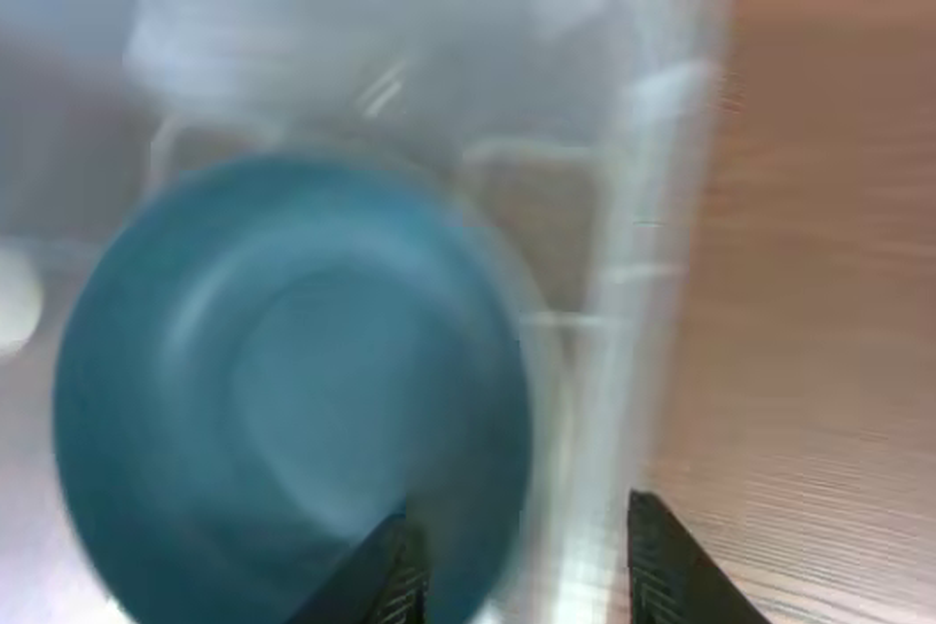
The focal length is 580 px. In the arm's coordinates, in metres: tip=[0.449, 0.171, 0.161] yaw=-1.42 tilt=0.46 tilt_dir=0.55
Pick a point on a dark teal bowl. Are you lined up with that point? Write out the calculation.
Dark teal bowl: at (293, 389)
Going straight down, the gripper lands at: (588, 394)
Gap right in the picture ≈ -0.130 m
Gap up in the picture ≈ 0.001 m
Picture right, in the arm's axes = (cos(yaw), sin(yaw)) = (cos(-1.42), sin(-1.42)) = (0.150, -0.989)
Picture up, in the arm's axes = (-sin(yaw), cos(yaw)) = (0.989, 0.150)
Move = gap right · picture right + gap up · picture up = -0.130 · (0.150, -0.989) + 0.001 · (0.989, 0.150) = (-0.019, 0.129) m
Goal = tip + move = (0.449, 0.171) + (-0.019, 0.129) = (0.430, 0.300) m
Length of the move = √((-0.019)² + 0.129²) = 0.130 m
Lined up (within 0.02 m)? 0.130 ≥ 0.02, so no
